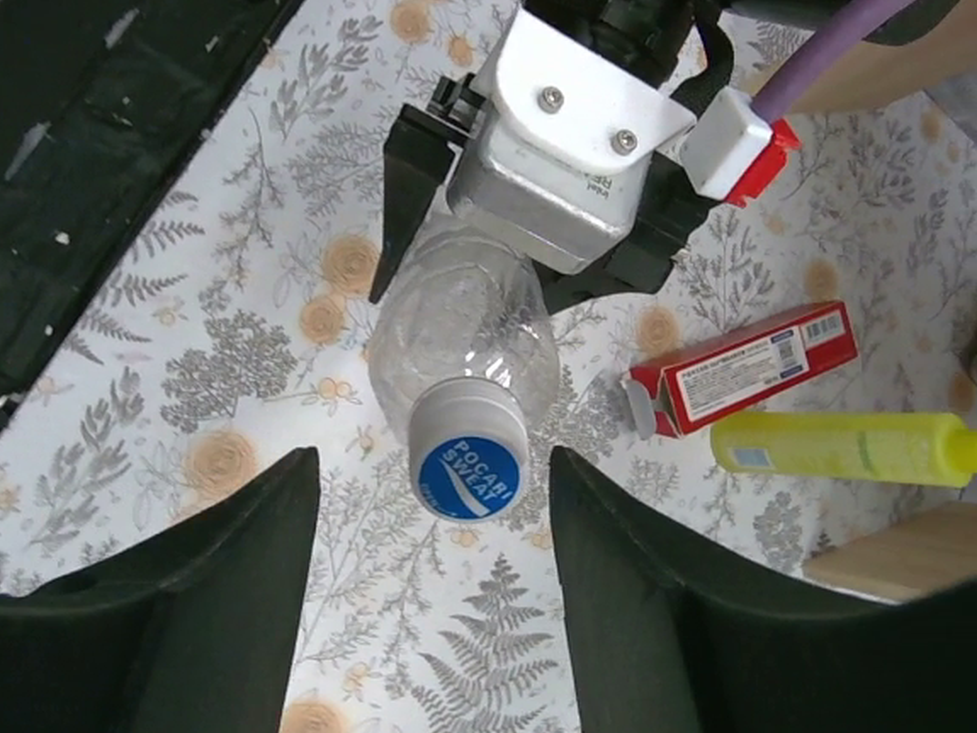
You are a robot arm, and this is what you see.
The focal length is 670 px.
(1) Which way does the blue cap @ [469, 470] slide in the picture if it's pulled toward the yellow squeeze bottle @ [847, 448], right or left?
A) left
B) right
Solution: B)
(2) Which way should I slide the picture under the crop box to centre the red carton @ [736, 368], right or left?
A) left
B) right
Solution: A)
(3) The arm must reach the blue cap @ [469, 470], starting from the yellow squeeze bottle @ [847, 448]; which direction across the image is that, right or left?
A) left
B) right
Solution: A)
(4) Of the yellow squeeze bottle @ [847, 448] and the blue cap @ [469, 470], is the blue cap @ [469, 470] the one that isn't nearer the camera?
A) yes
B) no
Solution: B)
